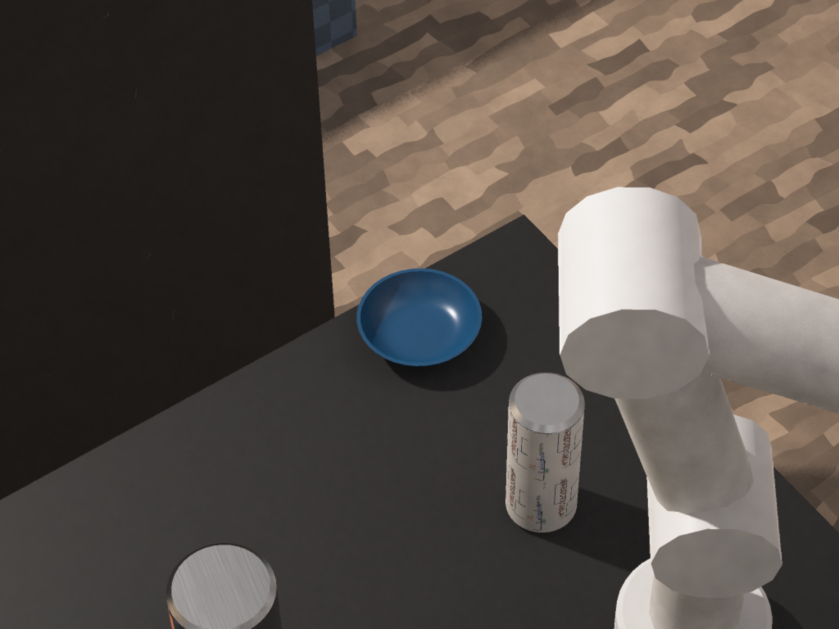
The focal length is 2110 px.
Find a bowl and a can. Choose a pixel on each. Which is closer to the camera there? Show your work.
Bowl: pixel (419, 317), depth ≈ 169.1 cm
Can: pixel (544, 451), depth ≈ 148.0 cm
Comparison: 148.0 < 169.1
Closer: can
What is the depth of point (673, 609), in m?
1.430
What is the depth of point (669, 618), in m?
1.442
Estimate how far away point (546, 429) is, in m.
1.462
